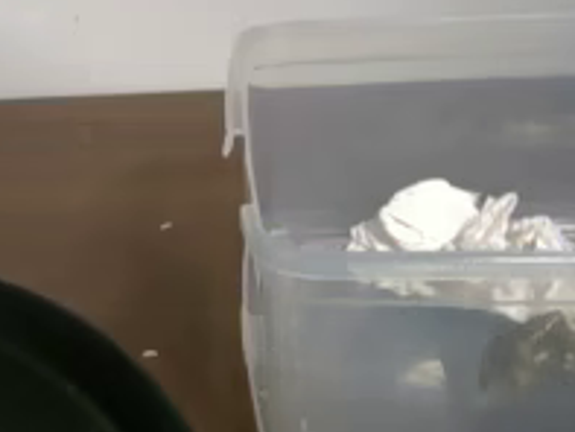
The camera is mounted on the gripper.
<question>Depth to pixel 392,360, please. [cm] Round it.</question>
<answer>about 30 cm</answer>
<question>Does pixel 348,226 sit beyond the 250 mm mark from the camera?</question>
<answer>yes</answer>
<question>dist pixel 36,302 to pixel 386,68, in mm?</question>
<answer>about 179 mm</answer>
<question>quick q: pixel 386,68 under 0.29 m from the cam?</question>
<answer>no</answer>
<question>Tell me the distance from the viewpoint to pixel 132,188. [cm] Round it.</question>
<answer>about 51 cm</answer>
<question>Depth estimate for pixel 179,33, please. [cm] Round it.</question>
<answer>about 61 cm</answer>
